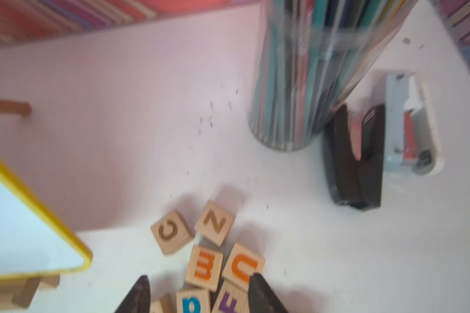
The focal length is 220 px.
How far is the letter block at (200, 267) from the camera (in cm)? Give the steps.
Physical size ≈ 3.0 cm
Opposite edges: (188, 264), (220, 272)
Size in pixels = √((220 − 188)² + (272 − 264)²) = 33 px
Depth = focal length × physical size ÷ size in pixels = 220 × 3.0 ÷ 33 = 20.0 cm
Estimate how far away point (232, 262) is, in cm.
19.7
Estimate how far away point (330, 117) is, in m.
0.215
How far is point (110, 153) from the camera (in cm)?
28.5
